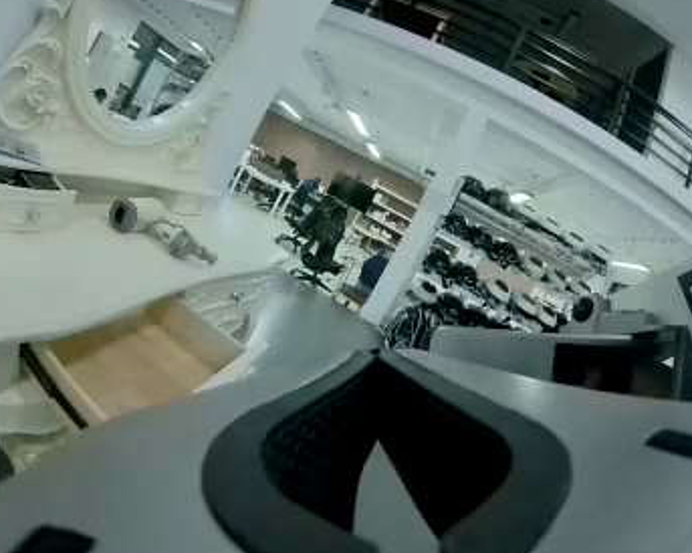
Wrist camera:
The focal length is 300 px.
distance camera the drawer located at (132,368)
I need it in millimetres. Roughly 504 millimetres from the viewpoint.
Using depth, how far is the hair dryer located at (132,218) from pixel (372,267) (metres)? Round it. About 3.27 metres.
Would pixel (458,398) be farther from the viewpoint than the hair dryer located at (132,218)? no
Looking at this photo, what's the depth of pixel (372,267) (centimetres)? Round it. The depth is 376 centimetres.
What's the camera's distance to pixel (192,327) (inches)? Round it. Somewhere near 25 inches.
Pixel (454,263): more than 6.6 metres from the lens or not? no
